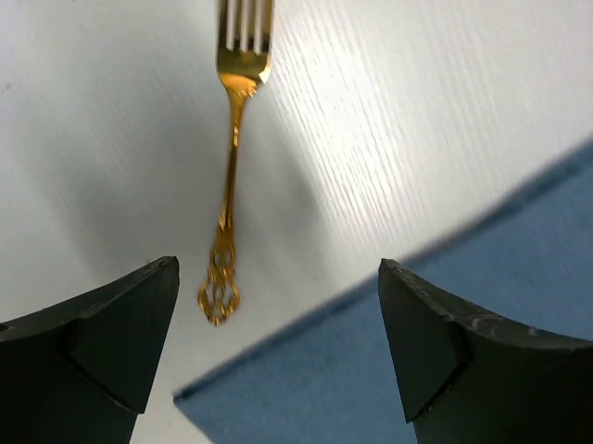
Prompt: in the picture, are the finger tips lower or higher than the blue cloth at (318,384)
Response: The finger tips are higher in the picture.

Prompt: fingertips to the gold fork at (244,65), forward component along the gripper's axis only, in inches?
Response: About 3.9 in, forward only.

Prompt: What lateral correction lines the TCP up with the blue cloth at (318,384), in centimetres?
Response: Should be 2.5 cm to the right.

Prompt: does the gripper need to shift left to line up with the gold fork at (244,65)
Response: yes

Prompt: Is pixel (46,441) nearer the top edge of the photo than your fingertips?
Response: No.

